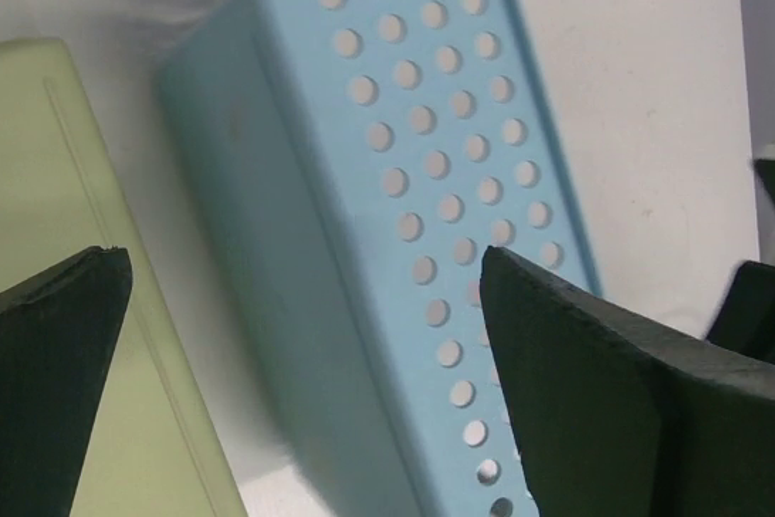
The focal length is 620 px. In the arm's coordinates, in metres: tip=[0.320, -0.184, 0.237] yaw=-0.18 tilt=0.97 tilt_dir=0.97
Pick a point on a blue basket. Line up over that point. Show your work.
Blue basket: at (341, 183)
Where the gripper would land: (104, 207)
Offset right in the picture ~ 0.036 m
Offset up in the picture ~ 0.017 m
Picture right, in the arm's axes = (cos(yaw), sin(yaw)) = (cos(-0.18), sin(-0.18)) = (0.984, -0.179)
Picture up, in the arm's axes = (-sin(yaw), cos(yaw)) = (0.179, 0.984)
Move = offset right * picture right + offset up * picture up = 0.036 * (0.984, -0.179) + 0.017 * (0.179, 0.984) = (0.038, 0.010) m
Goal = tip + move = (0.320, -0.184) + (0.038, 0.010) = (0.358, -0.174) m
Distance to move = sqrt(0.038**2 + 0.010**2) = 0.039 m
Lined up before the move (within 0.02 m)? 0.039 >= 0.02, so no
